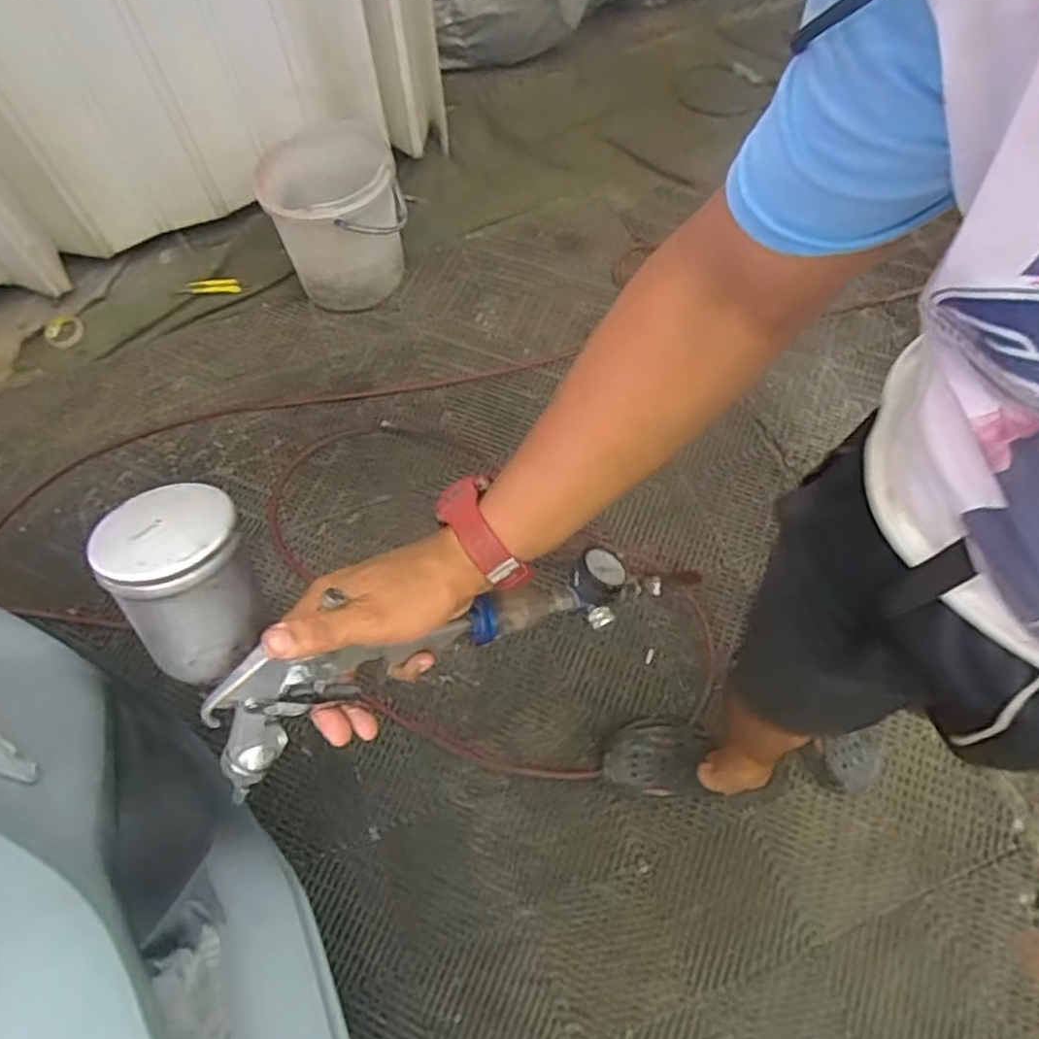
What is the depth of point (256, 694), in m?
0.43
